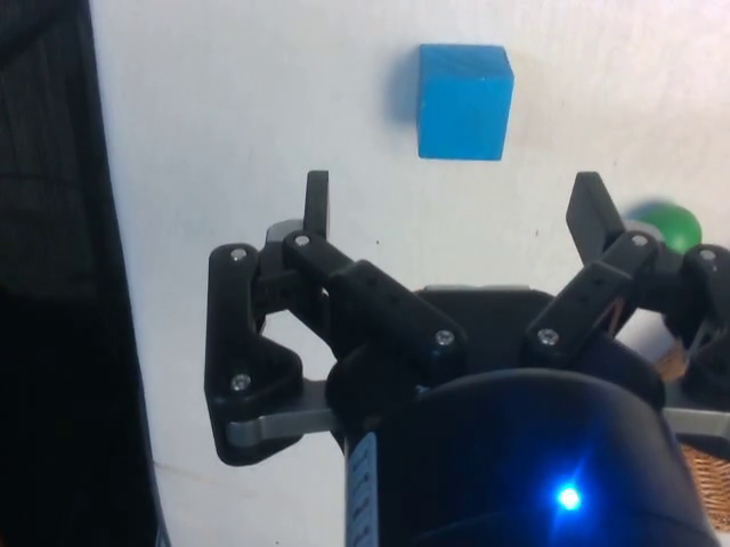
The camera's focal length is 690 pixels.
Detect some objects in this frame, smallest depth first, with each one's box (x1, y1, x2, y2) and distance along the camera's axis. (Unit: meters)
1. blue cube: [417, 44, 514, 161], 0.379 m
2. green ball: [638, 204, 701, 253], 0.449 m

